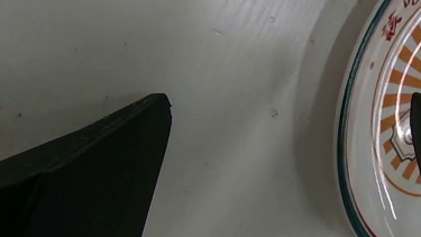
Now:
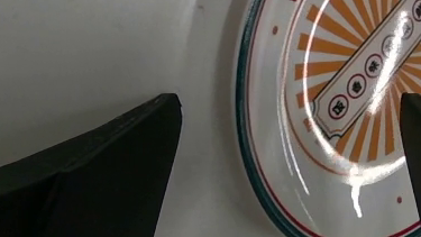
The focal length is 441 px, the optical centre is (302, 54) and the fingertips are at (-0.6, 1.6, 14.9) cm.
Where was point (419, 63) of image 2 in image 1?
out of view
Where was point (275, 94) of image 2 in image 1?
[366, 120]
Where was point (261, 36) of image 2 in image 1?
[360, 70]
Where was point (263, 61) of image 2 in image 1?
[359, 91]
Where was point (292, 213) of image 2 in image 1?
[373, 230]
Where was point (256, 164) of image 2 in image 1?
[347, 181]
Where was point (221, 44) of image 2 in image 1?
[326, 74]
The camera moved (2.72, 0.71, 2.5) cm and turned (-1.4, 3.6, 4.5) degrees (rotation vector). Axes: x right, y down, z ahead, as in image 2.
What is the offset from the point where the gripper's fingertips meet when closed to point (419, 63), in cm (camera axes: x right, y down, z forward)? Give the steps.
Same point in image 1: out of view, so can't triangulate
Estimated depth: about 21.7 cm
Right of the camera = (x - centre x) * depth / focal length = (419 - 302) * 21.7 / 441 = 5.8 cm
Down from the camera = (y - centre y) * depth / focal length = (63 - 54) * 21.7 / 441 = 0.4 cm
From the fingertips = (right, down, depth) - fingertips = (5.8, 0.4, 21.7) - (-0.6, 1.6, 14.9) = (6.4, -1.2, 6.8) cm
Would the fingertips close on that exact spot? no
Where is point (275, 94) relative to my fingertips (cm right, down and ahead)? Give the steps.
Same point in image 1: (366, 120)
Lens distortion: small
Without the rotation = (366, 120) rotated by (1.4, -3.6, -4.5) degrees = (342, 105)
Shift in x = 342 - 275 = 67 px
Pixels from centre = 342 - 302 = 40 px
Depth = (focal length * move right - pixels from centre * move ahead) / shift = (441 * 2.72 - 40 * 2.5) / 67 = (1199.52 - 100) / 67 = 1099.52 / 67 = 16.4 cm
Right of the camera = (x - centre x) * depth / focal length = (275 - 302) * 16.4 / 441 = -1.0 cm
Down from the camera = (y - centre y) * depth / focal length = (94 - 54) * 16.4 / 441 = 1.5 cm
From the fingertips = (right, down, depth) - fingertips = (-1.0, 1.5, 16.4) - (-0.6, 1.6, 14.9) = (-0.4, -0.1, 1.5) cm
Would the fingertips close on that exact spot? maybe
